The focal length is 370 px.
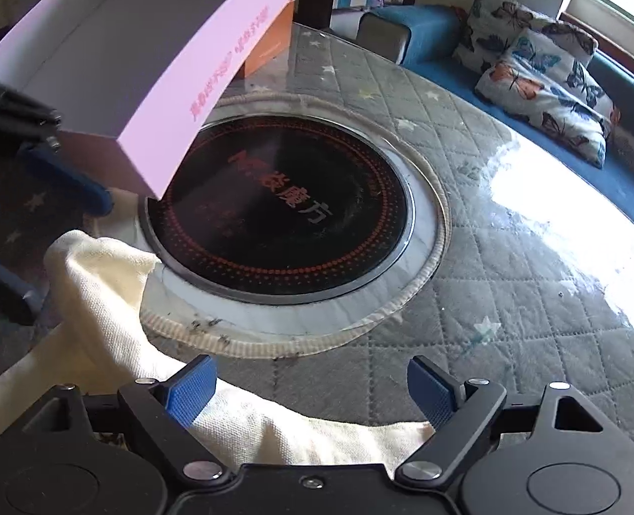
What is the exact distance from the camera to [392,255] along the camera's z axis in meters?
0.271

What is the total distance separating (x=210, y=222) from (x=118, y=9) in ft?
1.272

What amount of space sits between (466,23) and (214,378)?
1.961 metres

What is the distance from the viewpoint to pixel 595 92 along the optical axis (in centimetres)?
119.7

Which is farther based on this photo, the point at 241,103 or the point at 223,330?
the point at 241,103

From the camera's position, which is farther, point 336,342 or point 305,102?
point 305,102

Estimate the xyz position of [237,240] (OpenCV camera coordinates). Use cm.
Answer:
(-5.7, -1.2, 26.4)

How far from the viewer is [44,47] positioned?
1.091 ft

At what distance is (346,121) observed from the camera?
382 millimetres

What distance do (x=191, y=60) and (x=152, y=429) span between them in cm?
26.9

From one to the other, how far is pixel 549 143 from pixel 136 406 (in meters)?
1.492

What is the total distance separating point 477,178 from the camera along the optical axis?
0.348m

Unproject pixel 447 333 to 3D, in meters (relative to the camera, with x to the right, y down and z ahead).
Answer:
(0.086, 0.050, 0.232)

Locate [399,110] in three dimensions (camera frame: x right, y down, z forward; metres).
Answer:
(0.099, -0.176, 0.413)

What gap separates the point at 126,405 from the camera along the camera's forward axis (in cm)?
7.7

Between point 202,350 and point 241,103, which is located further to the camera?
point 241,103

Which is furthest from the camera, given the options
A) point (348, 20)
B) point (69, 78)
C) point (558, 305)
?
point (348, 20)

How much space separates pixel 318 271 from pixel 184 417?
6.43 inches

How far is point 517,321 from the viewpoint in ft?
0.801

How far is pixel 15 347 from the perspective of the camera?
0.182 m

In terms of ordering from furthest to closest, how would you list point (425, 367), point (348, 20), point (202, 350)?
point (348, 20) > point (202, 350) > point (425, 367)

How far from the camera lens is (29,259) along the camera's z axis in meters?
0.225

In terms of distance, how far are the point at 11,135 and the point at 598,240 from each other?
0.497 metres
